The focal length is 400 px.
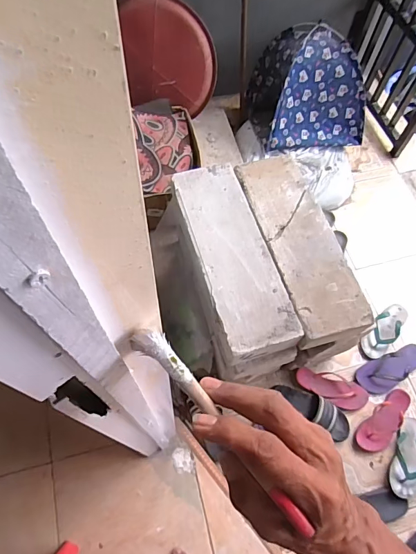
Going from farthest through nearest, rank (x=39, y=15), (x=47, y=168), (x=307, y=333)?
(x=307, y=333) → (x=47, y=168) → (x=39, y=15)

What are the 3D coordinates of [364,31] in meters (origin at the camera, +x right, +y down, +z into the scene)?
(0.742, -1.165, 1.896)

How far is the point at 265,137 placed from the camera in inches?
66.42

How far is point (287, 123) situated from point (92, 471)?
4.776 feet

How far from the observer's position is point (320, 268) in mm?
1115

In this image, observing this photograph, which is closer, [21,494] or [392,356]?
[21,494]

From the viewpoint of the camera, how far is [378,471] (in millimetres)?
1255

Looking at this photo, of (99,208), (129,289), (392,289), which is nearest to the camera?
(99,208)

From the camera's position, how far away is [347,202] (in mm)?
1765

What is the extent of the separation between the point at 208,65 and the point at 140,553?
1660 millimetres

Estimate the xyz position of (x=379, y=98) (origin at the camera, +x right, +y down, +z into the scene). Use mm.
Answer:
(832, -865, 1937)

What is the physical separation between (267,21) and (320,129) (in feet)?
1.65

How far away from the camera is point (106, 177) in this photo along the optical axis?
5.83 inches

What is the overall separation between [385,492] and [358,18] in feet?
6.42

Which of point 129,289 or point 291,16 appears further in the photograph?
point 291,16

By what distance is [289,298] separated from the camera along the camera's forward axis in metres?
1.07

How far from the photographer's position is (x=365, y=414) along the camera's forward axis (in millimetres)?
1321

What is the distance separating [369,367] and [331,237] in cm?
51.7

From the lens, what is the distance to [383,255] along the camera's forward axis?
5.429 feet

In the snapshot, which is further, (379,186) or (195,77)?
(379,186)

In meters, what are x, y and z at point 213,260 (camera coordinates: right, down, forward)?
(0.014, -0.045, 1.109)

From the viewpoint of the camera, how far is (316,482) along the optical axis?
23.7cm

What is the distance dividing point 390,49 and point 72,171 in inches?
82.81
